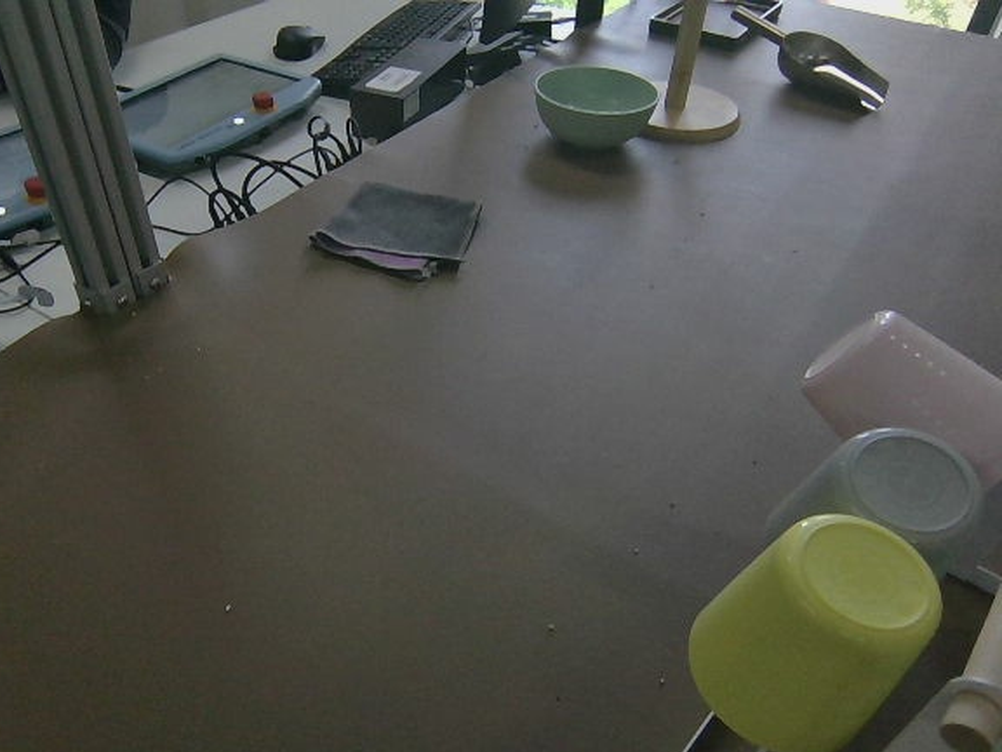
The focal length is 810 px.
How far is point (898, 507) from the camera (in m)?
0.311
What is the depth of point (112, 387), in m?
0.579
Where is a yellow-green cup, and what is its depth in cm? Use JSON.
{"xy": [802, 644], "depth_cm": 27.7}
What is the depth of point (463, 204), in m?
0.768
